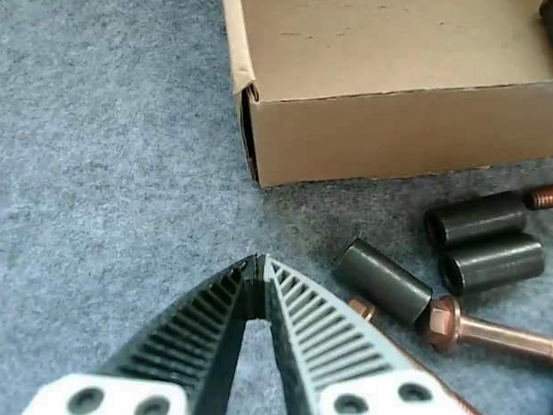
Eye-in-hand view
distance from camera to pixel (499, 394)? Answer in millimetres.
145 millimeters
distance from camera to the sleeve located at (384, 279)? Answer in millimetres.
147 millimeters
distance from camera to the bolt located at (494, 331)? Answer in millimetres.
143 millimeters
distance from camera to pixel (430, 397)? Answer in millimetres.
73 millimeters
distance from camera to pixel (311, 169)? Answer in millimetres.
161 millimeters
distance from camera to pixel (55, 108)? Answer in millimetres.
197 millimeters
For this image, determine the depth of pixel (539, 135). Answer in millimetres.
155 millimeters
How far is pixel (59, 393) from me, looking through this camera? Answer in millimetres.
71 millimeters
